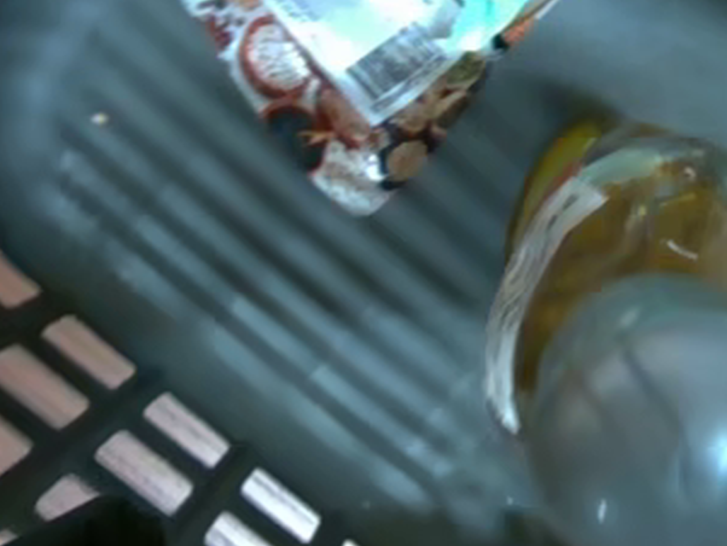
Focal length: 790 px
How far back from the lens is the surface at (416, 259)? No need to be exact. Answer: 24 cm from the camera.
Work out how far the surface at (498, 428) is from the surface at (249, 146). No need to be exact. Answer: I'd say 12 cm.
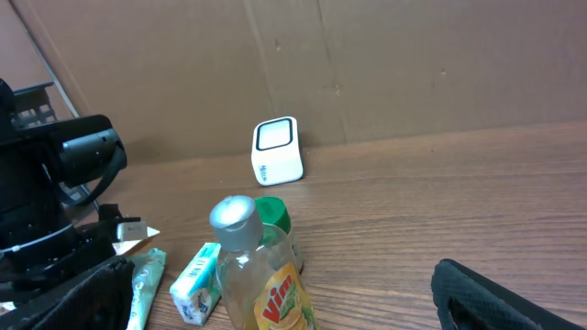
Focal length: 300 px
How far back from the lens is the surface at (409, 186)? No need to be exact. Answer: 44 cm from the camera.
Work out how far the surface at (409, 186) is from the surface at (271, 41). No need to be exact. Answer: I'd say 38 cm.
